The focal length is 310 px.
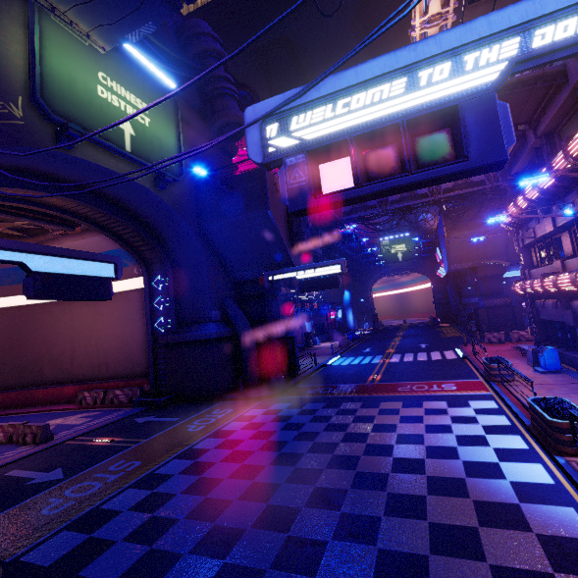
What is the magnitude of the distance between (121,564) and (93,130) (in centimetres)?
1495

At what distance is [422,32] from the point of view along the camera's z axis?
74.7 feet

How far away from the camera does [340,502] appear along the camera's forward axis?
7481mm

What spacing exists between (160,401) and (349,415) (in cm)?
1182

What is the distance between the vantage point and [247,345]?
20.8 m

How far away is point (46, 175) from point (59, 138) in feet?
9.65

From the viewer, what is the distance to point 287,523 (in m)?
7.01

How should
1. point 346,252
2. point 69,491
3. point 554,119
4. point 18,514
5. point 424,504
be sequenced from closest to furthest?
point 424,504 → point 18,514 → point 69,491 → point 554,119 → point 346,252

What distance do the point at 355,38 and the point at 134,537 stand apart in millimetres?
94340

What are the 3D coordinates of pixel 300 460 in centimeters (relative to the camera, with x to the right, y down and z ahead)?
(38, 530, 989)

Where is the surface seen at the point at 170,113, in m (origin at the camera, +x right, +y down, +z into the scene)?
(-6.87, -10.23, 18.16)

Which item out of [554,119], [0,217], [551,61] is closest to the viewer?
[551,61]

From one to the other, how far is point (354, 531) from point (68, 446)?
13517 millimetres

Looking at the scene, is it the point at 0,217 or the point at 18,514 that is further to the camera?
the point at 0,217

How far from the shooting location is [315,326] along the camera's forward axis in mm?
45275

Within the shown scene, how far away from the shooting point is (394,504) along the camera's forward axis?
7134 millimetres

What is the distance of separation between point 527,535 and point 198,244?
19.0 m

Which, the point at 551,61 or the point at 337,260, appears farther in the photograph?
the point at 337,260

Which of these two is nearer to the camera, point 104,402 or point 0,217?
point 0,217

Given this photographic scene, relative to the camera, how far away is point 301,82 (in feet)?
250

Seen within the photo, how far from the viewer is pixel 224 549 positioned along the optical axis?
650 cm

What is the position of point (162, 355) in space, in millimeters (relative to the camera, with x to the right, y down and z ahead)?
(-8435, 4431, 21455)

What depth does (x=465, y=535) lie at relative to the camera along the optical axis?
5.95 meters
